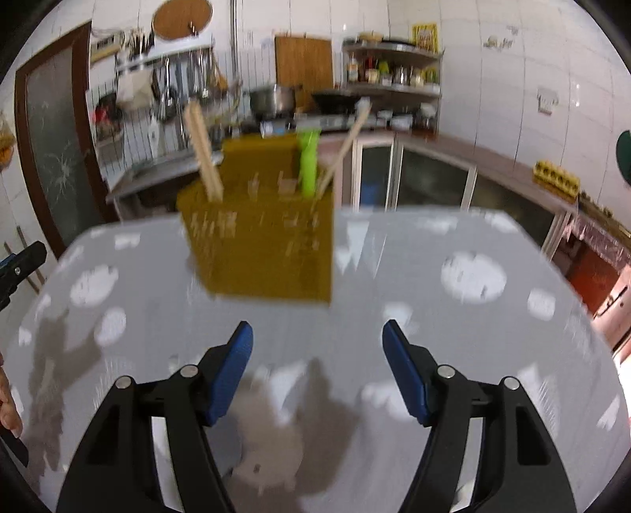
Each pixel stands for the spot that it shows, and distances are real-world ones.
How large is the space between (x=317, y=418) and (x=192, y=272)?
0.253 metres

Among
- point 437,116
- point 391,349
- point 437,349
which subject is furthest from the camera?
point 437,116

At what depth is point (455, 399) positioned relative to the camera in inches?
2.26

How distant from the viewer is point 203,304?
26.9 cm

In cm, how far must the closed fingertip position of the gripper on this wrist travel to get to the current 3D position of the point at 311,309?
13.6

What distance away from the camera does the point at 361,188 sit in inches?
54.71

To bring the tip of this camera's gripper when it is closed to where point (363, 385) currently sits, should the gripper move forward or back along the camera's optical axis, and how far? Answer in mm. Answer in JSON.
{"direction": "forward", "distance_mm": 62}

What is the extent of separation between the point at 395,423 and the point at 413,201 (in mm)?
1466

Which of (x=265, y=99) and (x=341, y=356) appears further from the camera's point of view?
(x=265, y=99)

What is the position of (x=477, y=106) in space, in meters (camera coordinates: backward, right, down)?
(-1.148, 1.113, -1.053)

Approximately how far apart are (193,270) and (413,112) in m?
1.922

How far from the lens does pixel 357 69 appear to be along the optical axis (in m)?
1.387

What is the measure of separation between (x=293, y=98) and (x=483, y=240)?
114.5cm

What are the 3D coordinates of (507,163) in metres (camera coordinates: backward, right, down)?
(-0.933, 1.034, -0.513)

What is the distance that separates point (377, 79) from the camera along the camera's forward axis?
1358 mm

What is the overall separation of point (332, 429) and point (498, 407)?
146mm

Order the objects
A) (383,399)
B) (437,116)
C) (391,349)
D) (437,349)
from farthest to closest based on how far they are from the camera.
(437,116) → (437,349) → (383,399) → (391,349)

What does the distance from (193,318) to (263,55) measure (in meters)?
1.619

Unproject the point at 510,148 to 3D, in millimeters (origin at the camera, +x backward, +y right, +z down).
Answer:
(-1088, 1275, -723)

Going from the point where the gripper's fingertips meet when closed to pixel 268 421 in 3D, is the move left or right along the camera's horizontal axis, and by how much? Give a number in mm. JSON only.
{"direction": "left", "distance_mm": 41}

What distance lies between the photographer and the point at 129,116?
2.960 feet

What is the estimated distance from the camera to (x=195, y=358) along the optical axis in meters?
0.211

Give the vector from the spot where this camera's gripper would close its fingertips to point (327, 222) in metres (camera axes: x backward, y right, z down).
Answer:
(-0.078, 0.008, -0.068)

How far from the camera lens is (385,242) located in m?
0.354

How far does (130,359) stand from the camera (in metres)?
0.197

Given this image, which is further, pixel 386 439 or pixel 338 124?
pixel 338 124
